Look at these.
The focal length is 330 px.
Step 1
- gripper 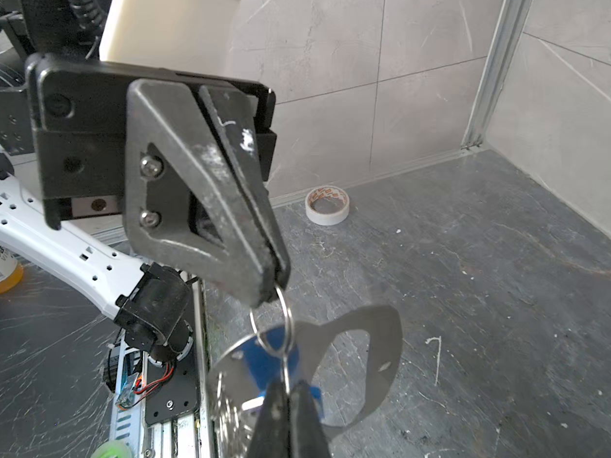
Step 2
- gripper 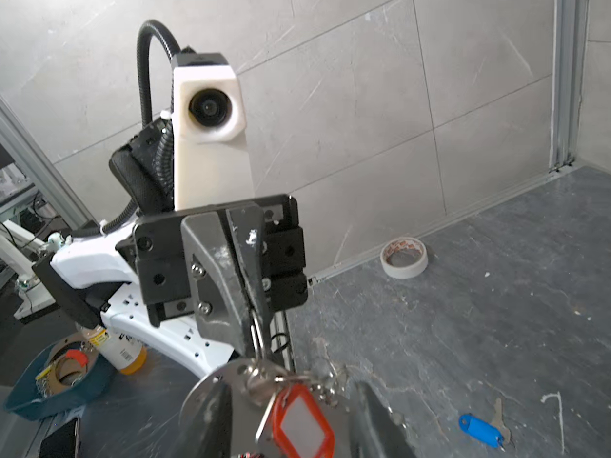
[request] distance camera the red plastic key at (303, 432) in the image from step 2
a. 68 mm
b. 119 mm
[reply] b
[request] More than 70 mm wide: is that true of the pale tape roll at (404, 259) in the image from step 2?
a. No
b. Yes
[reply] b
